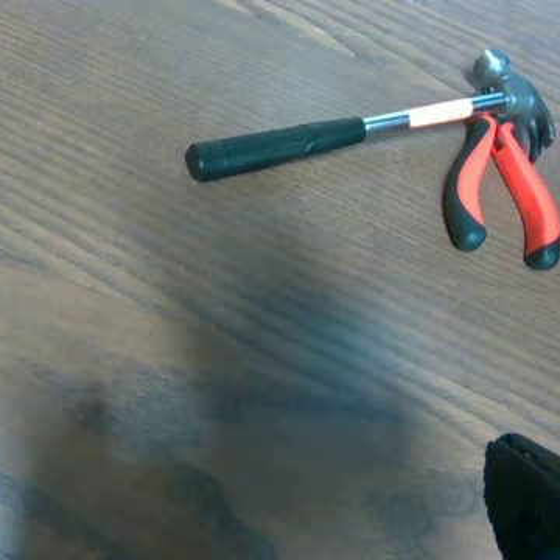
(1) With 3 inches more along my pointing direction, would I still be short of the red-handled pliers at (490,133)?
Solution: yes
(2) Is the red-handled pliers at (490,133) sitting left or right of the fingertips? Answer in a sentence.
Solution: It's right for the red-handled pliers at (490,133).
